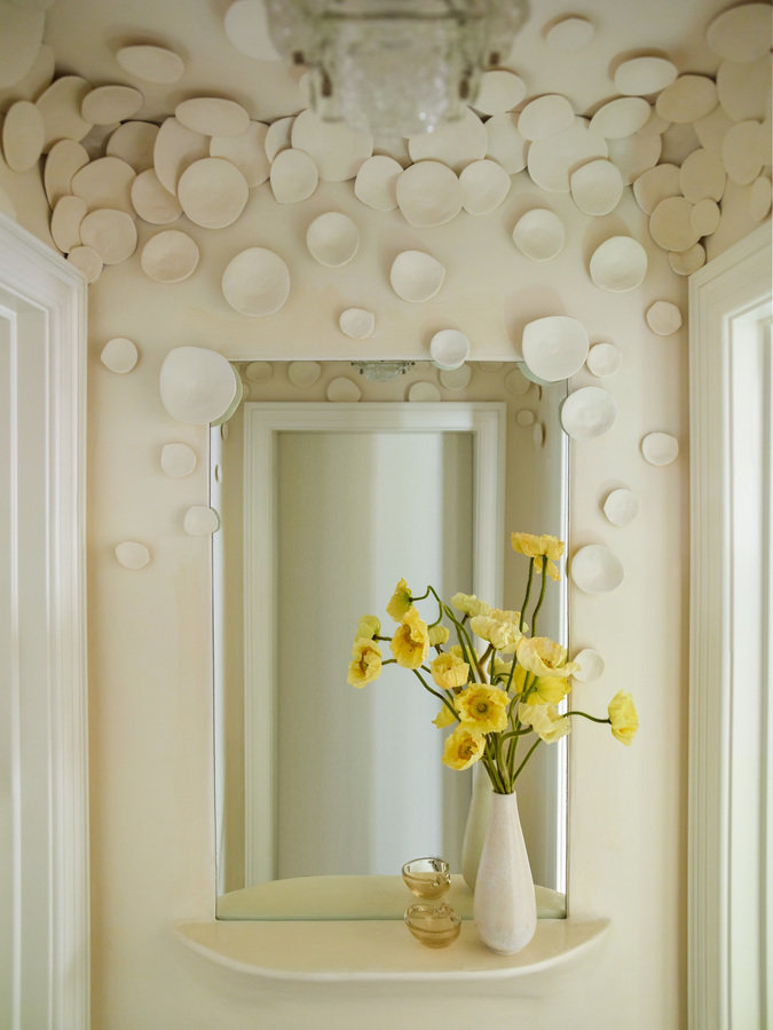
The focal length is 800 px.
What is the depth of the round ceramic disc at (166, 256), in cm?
142.9
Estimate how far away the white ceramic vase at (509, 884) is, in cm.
135.4
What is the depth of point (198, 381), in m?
1.437
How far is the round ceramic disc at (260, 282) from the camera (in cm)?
143.6
